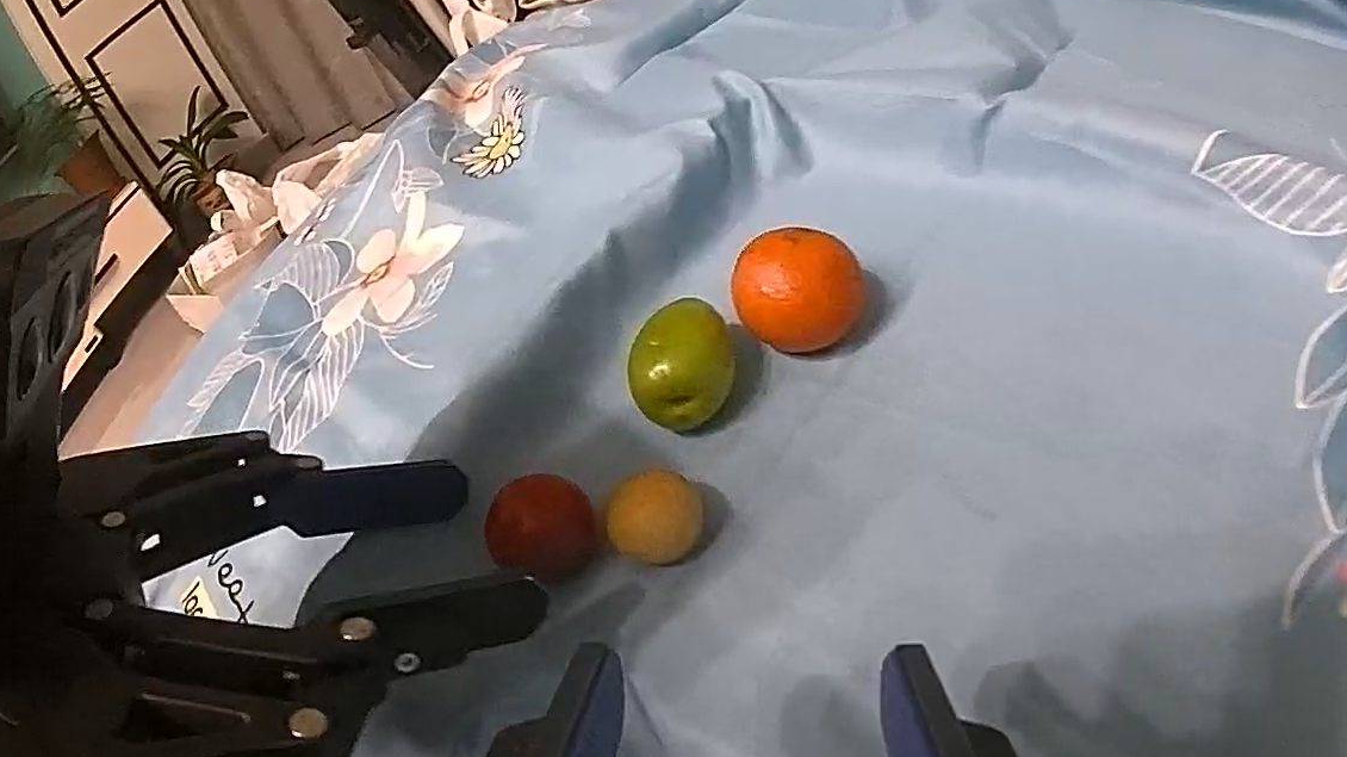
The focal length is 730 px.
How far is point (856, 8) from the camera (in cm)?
38.3
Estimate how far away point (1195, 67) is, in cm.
29.0
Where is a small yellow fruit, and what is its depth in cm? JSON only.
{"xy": [652, 515], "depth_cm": 19.1}
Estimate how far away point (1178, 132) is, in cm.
21.8
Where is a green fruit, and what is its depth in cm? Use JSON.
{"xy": [680, 354], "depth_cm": 21.0}
